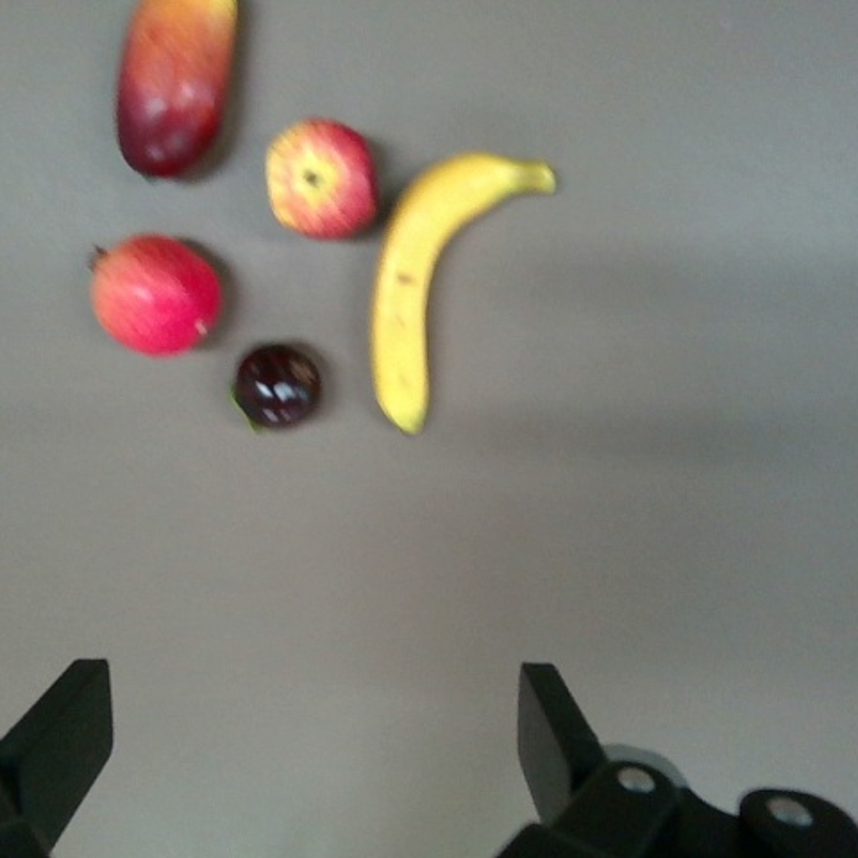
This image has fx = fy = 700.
### If a robot asked for the leftmost of the apple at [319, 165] and the banana picked the apple, did it make a mistake?
no

### Rotate this picture by 180°. Which side is the apple on relative to the banana, right or left?
right

